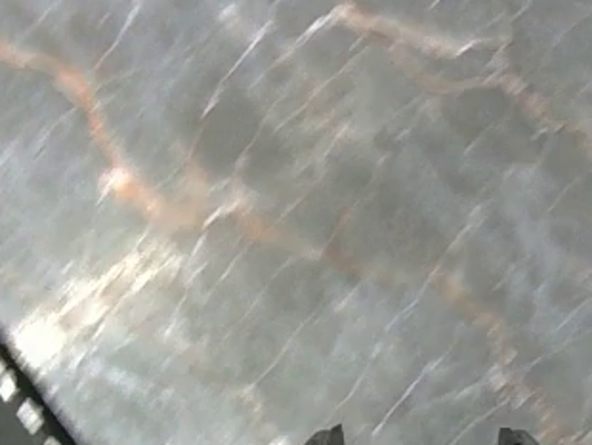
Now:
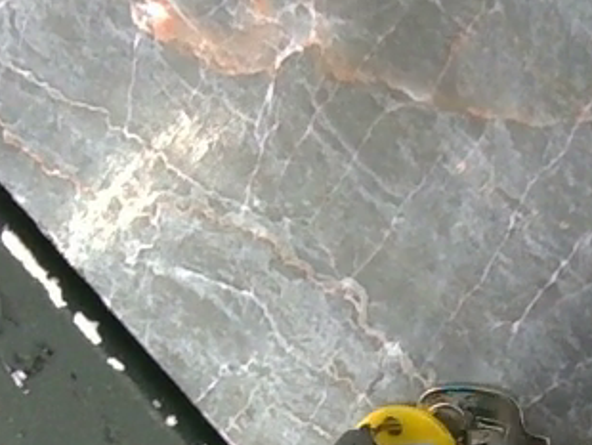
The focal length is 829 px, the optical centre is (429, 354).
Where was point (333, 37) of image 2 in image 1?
[250, 207]
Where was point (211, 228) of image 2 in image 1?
[143, 341]
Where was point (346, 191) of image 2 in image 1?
[252, 320]
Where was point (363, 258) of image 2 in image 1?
[263, 370]
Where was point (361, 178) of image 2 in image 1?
[265, 310]
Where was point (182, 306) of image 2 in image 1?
[113, 401]
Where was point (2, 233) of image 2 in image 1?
out of view
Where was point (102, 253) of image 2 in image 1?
[51, 356]
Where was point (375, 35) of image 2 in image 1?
[282, 208]
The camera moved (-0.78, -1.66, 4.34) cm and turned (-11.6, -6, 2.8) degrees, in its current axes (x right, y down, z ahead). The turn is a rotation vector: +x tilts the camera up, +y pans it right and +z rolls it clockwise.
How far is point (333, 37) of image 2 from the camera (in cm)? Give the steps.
Match in image 1: (250, 207)
Lens distortion: small
Corrected for the turn = (250, 207) rotated by (11.6, 6, -2.8) degrees = (320, 37)
Parallax in x = 320 − 333 = -13 px
Pixels from centre = 320 − 429 = -109 px
Depth = (focal length × move right − pixels from centre × move ahead) / parallax = (829 × (-0.78) − (-109) × 4.34) / (-13) = (-646.62 − (-473.06)) / (-13) = -173.56 / (-13) = 13.4 cm
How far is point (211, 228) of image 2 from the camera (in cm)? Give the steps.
Match in image 1: (143, 341)
Lens distortion: small
Corrected for the turn = (143, 341) rotated by (11.6, 6, -2.8) degrees = (228, 185)
Parallax in y = 185 − 228 = -43 px
Pixels from centre = 185 − 354 = -169 px
Depth = (focal length × move down − pixels from centre × move ahead) / parallax = (829 × (-1.66) − (-169) × 4.34) / (-43) = (-1376.14 − (-733.46)) / (-43) = -642.68 / (-43) = 14.9 cm
